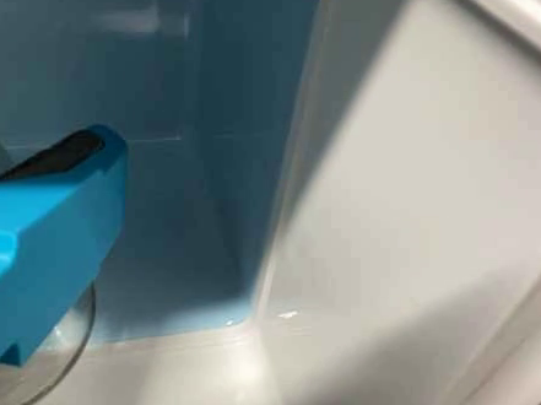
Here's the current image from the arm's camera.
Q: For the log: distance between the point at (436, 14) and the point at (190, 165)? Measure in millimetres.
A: Somewhere around 197 mm.
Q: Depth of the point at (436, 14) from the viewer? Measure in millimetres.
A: About 101 mm.
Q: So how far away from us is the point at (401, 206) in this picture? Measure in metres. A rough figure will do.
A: Maybe 0.12 m.
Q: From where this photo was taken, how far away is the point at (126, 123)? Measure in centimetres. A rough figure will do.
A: Estimated at 28 cm.
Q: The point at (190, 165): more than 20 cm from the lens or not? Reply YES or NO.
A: YES
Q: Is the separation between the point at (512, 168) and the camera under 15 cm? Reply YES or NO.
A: YES
